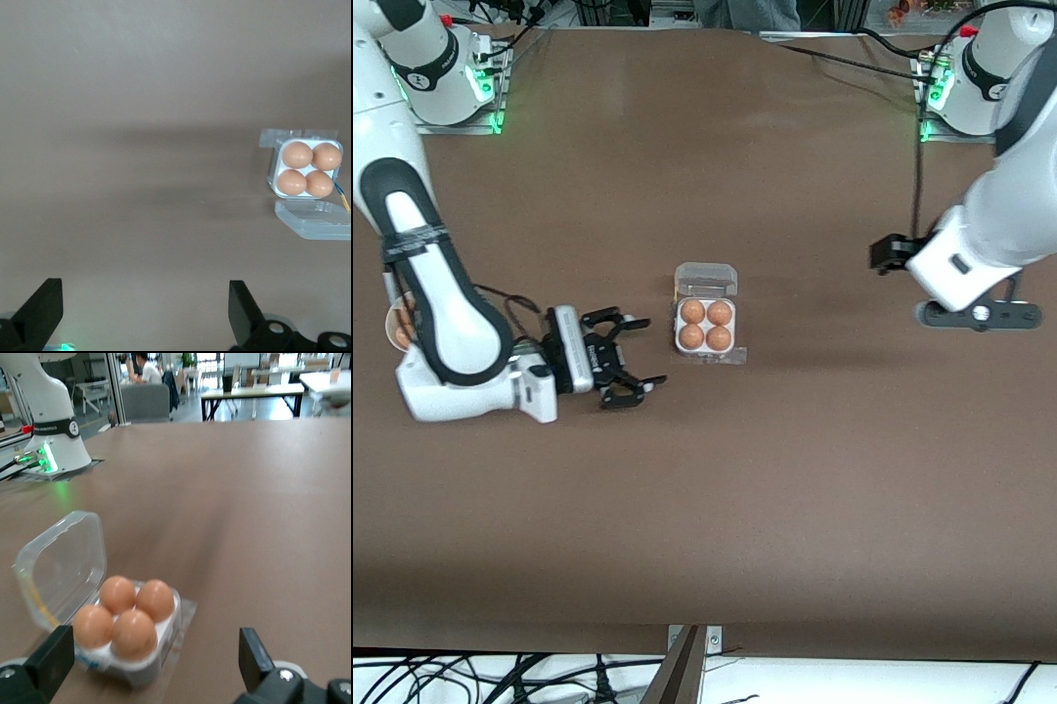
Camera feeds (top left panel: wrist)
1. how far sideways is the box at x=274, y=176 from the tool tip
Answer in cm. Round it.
In the left-right direction, the box at x=274, y=176 is displaced from the claw by 19 cm right.
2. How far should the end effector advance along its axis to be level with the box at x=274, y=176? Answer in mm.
Along the gripper's pointing direction, the box at x=274, y=176 lies ahead of the fingertips by 302 mm.
